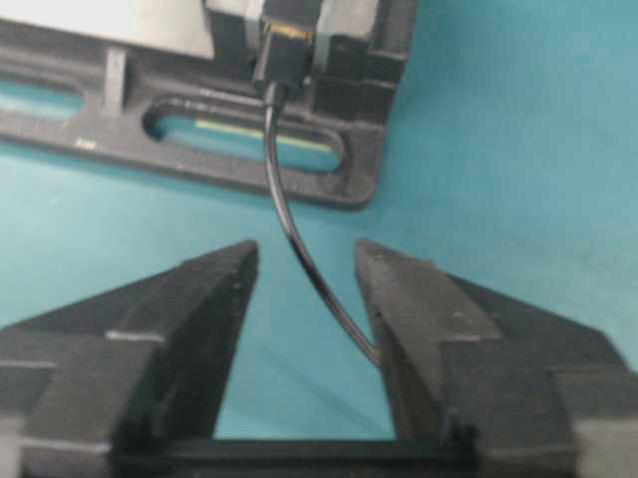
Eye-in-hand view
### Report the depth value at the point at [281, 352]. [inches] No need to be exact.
8 in

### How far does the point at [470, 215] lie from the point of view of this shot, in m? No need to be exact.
0.24 m

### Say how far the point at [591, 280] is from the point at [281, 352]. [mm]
115 mm

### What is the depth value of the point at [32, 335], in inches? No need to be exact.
3 in

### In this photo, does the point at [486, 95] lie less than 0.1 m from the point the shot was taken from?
no

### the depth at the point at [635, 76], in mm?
275 mm

